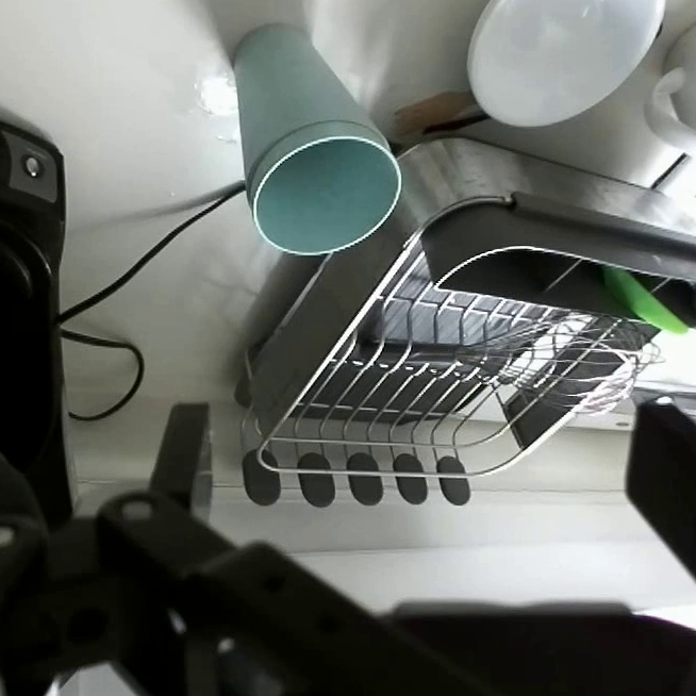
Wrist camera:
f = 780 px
Q: 6.1 cm: is the pale whitish-blue cup seen at x=324, y=176 wider than that?
[A] No
[B] Yes
A: B
Q: For the dish rack seen at x=456, y=337 and the pale whitish-blue cup seen at x=324, y=176, which is farther from the camera?
[A] the dish rack
[B] the pale whitish-blue cup
A: A
